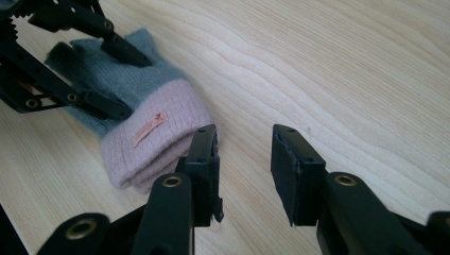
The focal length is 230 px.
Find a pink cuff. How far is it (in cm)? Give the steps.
Location: (144, 146)
Edges: (111, 179), (200, 98)
Size in the image = sqrt((200 - 111)**2 + (179 - 98)**2) = 120 px
Physical size ~ 8.7 cm
Distance from the camera = focal length * physical size / size in the image = 230 * 8.7 / 120 = 16.7 cm
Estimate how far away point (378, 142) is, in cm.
17.3
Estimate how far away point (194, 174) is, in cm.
7.3
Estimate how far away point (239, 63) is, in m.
0.213
